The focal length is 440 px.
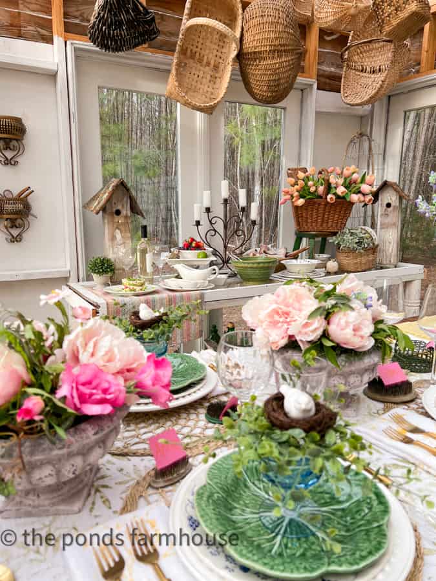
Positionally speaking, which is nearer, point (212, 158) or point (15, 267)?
point (15, 267)

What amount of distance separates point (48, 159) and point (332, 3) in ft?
4.71

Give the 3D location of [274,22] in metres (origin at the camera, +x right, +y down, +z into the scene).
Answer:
(0.24, -1.12, 1.81)

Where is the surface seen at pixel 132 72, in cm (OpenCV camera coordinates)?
(-40, -103, 205)

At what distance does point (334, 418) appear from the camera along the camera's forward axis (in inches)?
19.3

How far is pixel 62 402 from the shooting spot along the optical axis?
19.7 inches

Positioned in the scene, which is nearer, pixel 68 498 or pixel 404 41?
pixel 68 498

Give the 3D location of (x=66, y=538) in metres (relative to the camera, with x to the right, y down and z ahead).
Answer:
(-0.18, 0.29, 0.52)

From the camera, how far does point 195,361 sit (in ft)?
3.31

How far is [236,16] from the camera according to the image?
194 centimetres

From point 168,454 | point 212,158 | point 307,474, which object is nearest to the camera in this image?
point 307,474

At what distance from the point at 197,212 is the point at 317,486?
1686 mm

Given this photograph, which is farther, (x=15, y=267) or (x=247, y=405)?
(x=15, y=267)

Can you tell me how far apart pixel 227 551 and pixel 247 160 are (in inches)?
86.6

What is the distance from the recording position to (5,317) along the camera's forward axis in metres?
0.52

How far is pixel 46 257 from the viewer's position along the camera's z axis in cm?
198

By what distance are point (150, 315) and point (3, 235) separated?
52.0 inches

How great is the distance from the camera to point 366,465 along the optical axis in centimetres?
44

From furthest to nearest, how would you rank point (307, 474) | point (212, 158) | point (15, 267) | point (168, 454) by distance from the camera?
point (212, 158)
point (15, 267)
point (168, 454)
point (307, 474)

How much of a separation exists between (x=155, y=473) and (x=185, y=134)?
75.2 inches

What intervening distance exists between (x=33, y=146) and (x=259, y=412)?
180cm

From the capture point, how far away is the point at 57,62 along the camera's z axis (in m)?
1.83

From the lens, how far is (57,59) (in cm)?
183
